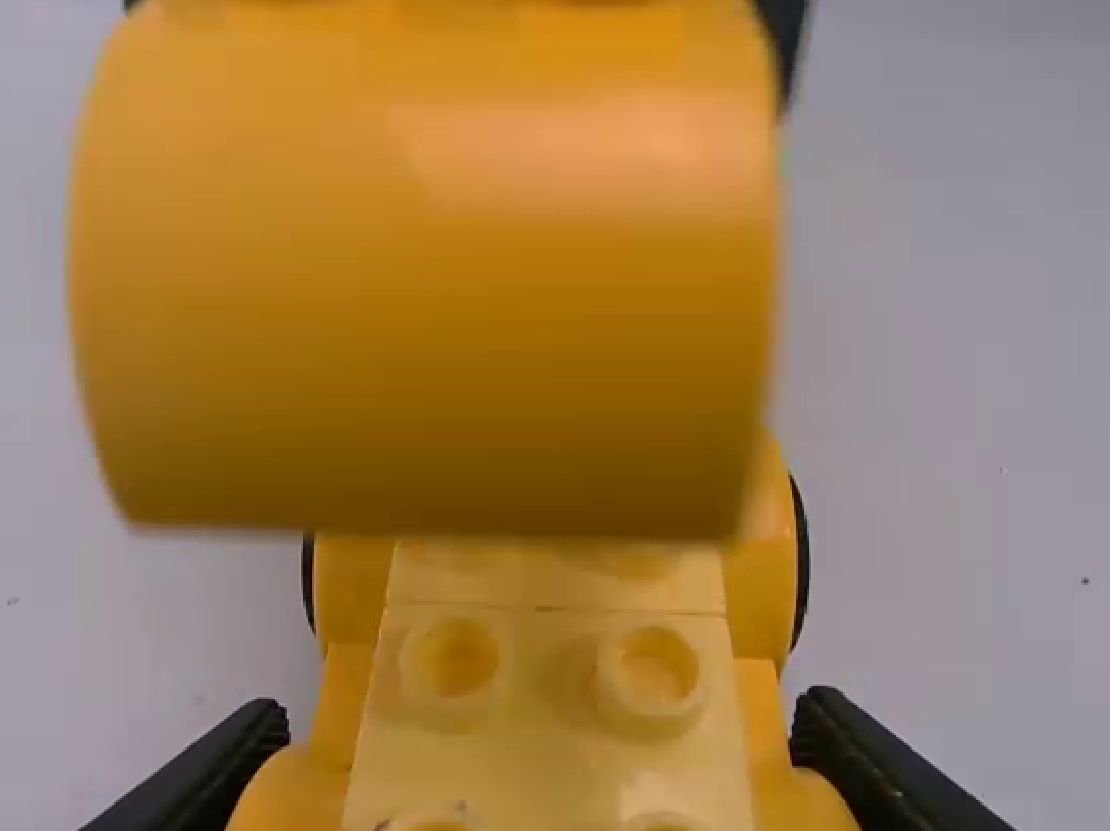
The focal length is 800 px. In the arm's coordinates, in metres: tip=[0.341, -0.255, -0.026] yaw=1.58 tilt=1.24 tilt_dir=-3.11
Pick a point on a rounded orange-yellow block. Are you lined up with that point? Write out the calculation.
Rounded orange-yellow block: pixel (426, 320)
Going straight down, the gripper lands at: (540, 738)
Gap right in the image ≈ 0.000 m
Gap up in the image ≈ -0.012 m (measured in the arm's xy plane; from this camera angle, the point appears above the landing spot)
Image right, in the arm's axes = (cos(yaw), sin(yaw)) = (cos(1.58), sin(1.58)) = (-0.009, 1.000)
Image up, in the arm's axes = (-sin(yaw), cos(yaw)) = (-1.000, -0.009)
Move = gap right × image right + gap up × image up = 0.000 × (-0.009, 1.000) + (-0.012) × (-1.000, -0.009) = (0.012, 0.000) m
New position = tip + move = (0.341, -0.255) + (0.012, 0.000) = (0.353, -0.255) m
Distance to move = √(0.012² + 0.000²) = 0.012 m
Lined up (within 0.02 m)? 0.012 < 0.02, so yes
